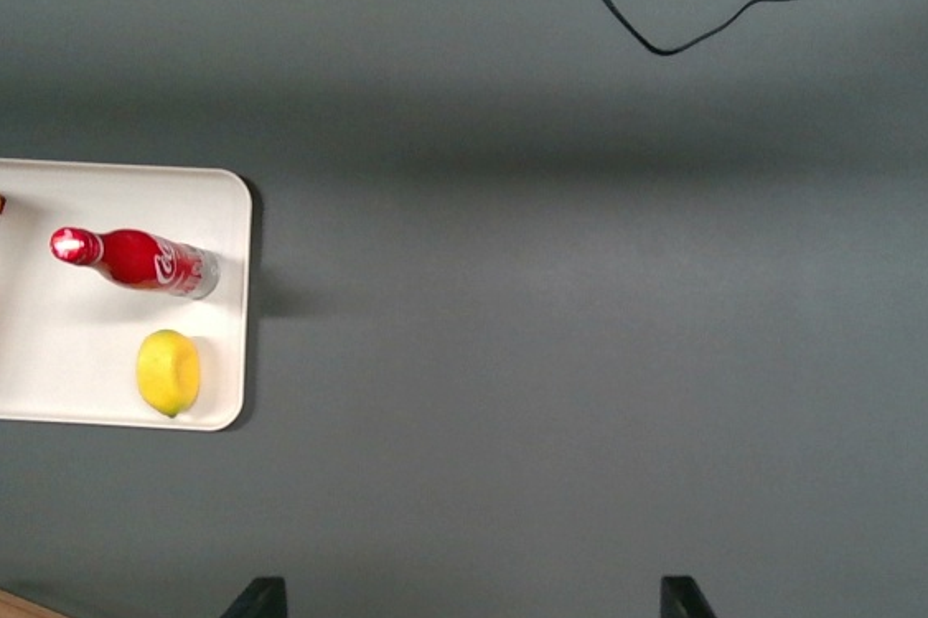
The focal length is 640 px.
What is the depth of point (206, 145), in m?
0.656
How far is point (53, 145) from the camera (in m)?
0.657
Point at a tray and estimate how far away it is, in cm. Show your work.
Location: (58, 332)
Edge pixels: (100, 424), (113, 165)
Span in pixels = √((113 − 100)² + (424 − 165)²) = 259 px
Actual span ≈ 27.1 cm
Distance from the camera = focal length × actual span ÷ span in pixels = 640 × 27.1 ÷ 259 = 67.0 cm
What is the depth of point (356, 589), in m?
0.659
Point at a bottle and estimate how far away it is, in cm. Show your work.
Location: (139, 261)
Edge pixels: (126, 286), (142, 231)
Span in pixels = √((142 − 126)² + (286 − 231)²) = 57 px
Actual span ≈ 4.9 cm
Distance from the camera = focal length × actual span ÷ span in pixels = 640 × 4.9 ÷ 57 = 55.0 cm
